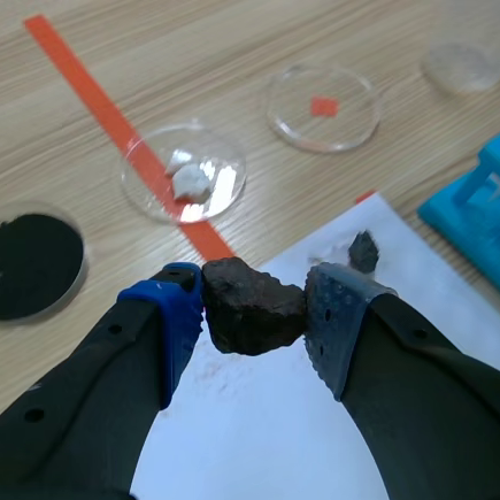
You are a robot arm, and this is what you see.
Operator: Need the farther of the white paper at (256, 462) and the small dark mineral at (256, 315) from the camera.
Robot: white paper
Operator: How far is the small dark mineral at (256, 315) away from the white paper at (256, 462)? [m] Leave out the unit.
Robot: 0.147
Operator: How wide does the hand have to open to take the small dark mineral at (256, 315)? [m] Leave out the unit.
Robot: 0.030
